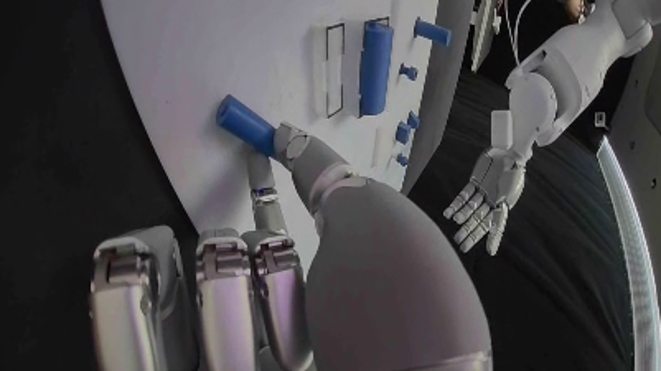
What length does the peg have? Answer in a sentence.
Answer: In real life, the peg is about 0.039 m long.
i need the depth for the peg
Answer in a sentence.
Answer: The camera is separated from the peg by 0.118 m.
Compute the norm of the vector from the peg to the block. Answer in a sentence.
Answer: The straight-line distance between the peg and the block is 0.109 m.
